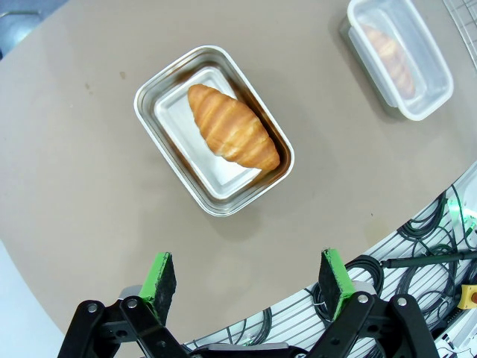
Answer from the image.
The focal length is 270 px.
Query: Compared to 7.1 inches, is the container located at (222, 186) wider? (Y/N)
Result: N.
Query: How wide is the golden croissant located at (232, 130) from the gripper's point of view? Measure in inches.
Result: 2.7 inches.
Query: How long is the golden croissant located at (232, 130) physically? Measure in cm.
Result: 12.2 centimetres.
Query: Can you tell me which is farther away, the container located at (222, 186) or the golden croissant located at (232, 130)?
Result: The container.
